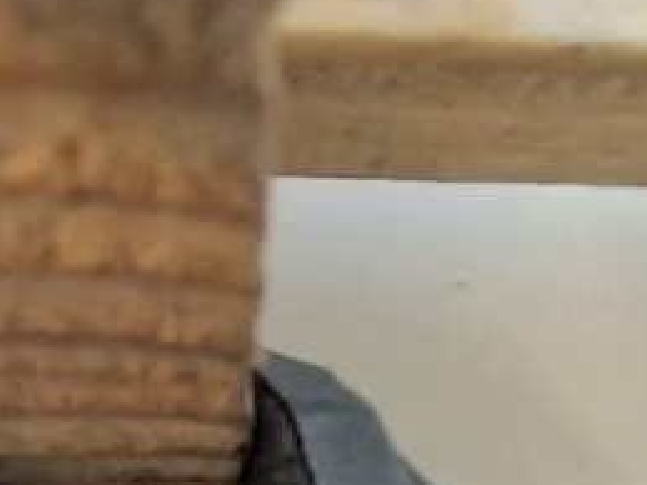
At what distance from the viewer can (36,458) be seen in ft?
0.218

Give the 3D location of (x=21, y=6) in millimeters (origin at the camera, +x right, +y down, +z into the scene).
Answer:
(-15, -12, 38)

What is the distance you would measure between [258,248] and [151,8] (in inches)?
0.83

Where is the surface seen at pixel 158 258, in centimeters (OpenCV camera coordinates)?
(-1.2, 0.1, 5.3)

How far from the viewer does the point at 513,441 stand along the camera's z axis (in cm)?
10.4

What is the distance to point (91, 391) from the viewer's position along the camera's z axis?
6.0cm

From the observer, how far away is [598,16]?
8.2 centimetres

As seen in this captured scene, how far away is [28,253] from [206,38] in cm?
2.0

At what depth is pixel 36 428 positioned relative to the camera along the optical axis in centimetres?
6.2

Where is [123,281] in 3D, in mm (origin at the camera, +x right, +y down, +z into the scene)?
(-14, 3, 54)

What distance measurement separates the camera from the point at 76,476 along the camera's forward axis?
72 mm

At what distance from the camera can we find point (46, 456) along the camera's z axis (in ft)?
0.220

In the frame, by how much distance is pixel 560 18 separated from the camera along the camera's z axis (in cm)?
8.1

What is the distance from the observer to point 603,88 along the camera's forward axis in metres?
0.084
